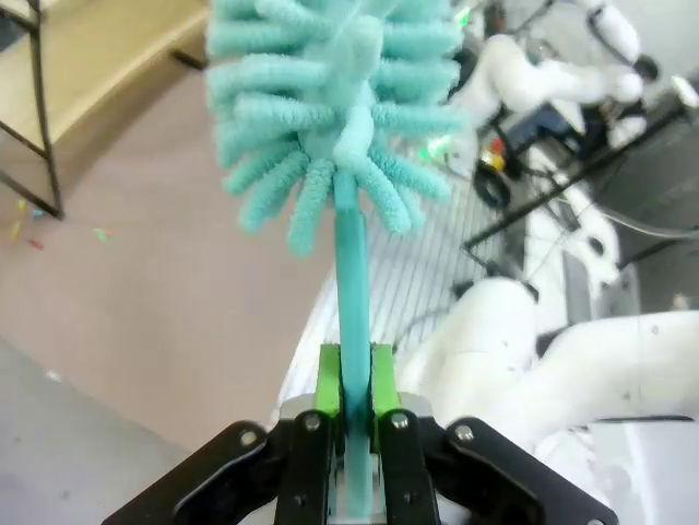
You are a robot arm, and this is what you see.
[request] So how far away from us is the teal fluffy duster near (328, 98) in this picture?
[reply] 10.3cm
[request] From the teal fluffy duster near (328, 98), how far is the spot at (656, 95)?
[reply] 404.5cm
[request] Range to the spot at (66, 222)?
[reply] 45.7cm
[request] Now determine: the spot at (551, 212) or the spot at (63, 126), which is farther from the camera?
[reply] the spot at (551, 212)
